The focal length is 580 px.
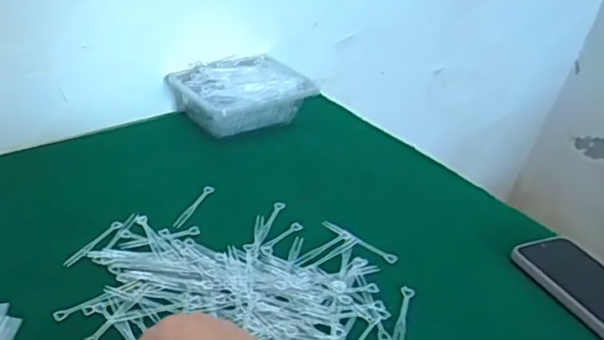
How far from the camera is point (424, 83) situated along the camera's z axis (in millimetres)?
1214

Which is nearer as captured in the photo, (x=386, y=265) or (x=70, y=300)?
(x=70, y=300)

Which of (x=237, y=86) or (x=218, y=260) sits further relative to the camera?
(x=237, y=86)

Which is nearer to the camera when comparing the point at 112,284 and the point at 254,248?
the point at 112,284

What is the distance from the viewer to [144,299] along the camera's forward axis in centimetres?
50.8

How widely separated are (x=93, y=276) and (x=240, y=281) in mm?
140

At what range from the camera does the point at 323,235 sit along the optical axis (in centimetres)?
63.6

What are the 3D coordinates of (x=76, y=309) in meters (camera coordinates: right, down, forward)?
(-0.199, 0.123, 0.482)

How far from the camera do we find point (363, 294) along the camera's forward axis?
566 millimetres

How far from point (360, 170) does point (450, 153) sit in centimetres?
80.8

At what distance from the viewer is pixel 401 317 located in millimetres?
553

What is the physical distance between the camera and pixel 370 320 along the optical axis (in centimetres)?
54.2

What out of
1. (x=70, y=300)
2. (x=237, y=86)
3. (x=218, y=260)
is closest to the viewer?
(x=70, y=300)

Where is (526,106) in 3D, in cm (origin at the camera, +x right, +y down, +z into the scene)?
(49.1, -13.8, 148.3)

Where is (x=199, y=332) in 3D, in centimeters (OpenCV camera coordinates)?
(-6.9, 11.0, 38.4)

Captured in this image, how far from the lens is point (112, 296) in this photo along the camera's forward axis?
1.644ft

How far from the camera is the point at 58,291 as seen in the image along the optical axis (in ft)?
1.624

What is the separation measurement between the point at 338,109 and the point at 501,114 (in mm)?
691

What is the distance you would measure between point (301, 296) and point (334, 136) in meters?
0.342

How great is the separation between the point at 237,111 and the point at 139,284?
29.1 cm

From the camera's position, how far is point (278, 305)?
531 millimetres

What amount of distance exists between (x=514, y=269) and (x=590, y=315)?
7.8 centimetres

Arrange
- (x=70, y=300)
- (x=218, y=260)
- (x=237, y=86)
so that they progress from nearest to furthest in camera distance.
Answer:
(x=70, y=300)
(x=218, y=260)
(x=237, y=86)
